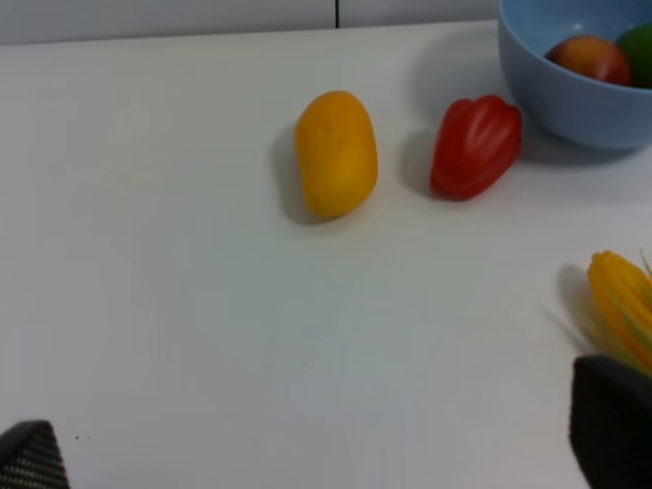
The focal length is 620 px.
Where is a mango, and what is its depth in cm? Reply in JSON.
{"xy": [334, 154], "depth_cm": 39.5}
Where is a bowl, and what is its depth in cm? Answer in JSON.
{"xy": [569, 93], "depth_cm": 40.7}
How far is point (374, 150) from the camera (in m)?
0.421
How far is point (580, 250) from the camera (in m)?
0.411
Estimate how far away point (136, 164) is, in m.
0.459
